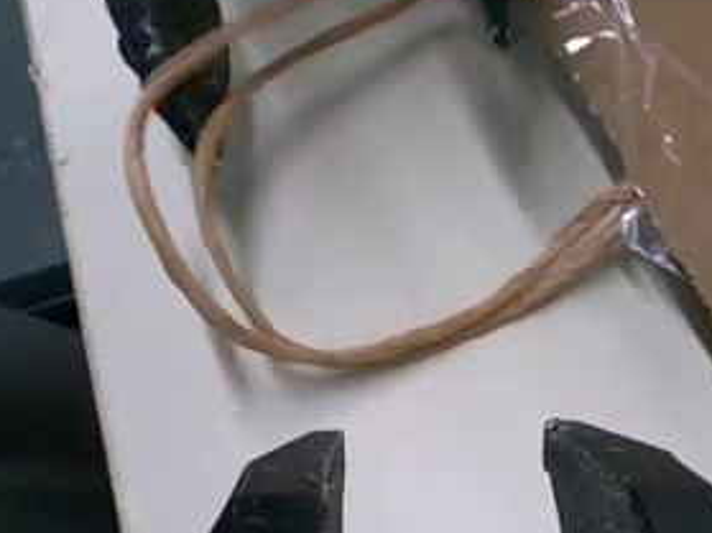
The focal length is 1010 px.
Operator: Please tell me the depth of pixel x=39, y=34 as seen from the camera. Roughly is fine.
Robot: 25 cm
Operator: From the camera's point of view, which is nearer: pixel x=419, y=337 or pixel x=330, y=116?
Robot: pixel x=419, y=337
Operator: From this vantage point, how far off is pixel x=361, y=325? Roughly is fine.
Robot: 19 cm
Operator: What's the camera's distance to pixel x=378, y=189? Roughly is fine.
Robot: 21 cm
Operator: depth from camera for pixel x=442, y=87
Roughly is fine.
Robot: 22 cm
